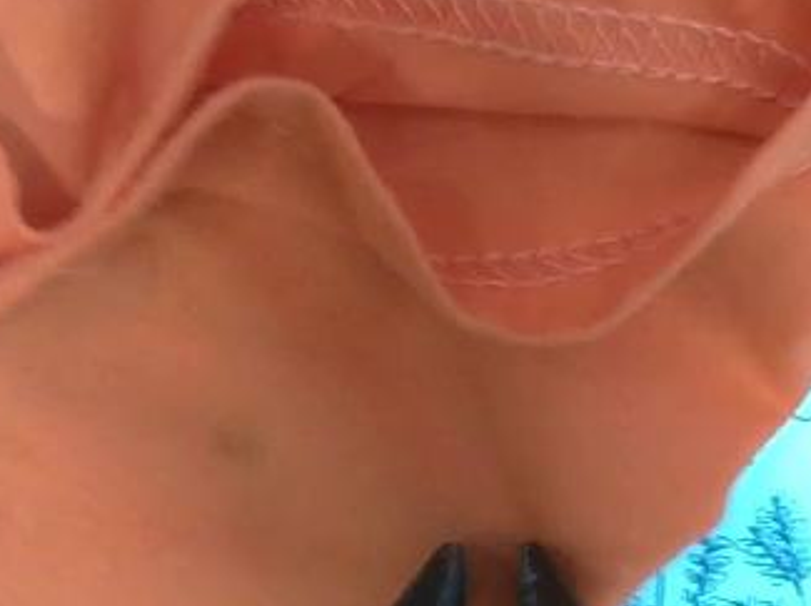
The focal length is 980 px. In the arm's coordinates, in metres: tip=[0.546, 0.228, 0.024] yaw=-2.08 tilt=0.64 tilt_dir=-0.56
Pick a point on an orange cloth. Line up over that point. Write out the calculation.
Orange cloth: pixel (223, 220)
Where the gripper would land: (488, 562)
Offset right in the image ≈ -0.035 m
Offset up in the image ≈ 0.051 m
Image right, in the arm's axes = (cos(yaw), sin(yaw)) = (cos(-2.08), sin(-2.08)) = (-0.487, -0.873)
Image up, in the arm's axes = (-sin(yaw), cos(yaw)) = (0.873, -0.487)
Move = offset right · image right + offset up · image up = -0.035 · (-0.487, -0.873) + 0.051 · (0.873, -0.487) = (0.062, 0.006) m
Target = tip + move = (0.546, 0.228) + (0.062, 0.006) = (0.608, 0.234) m
Length of the move = √(0.062² + 0.006²) = 0.062 m
Already lined up (within 0.02 m)? 0.062 ≥ 0.02, so no
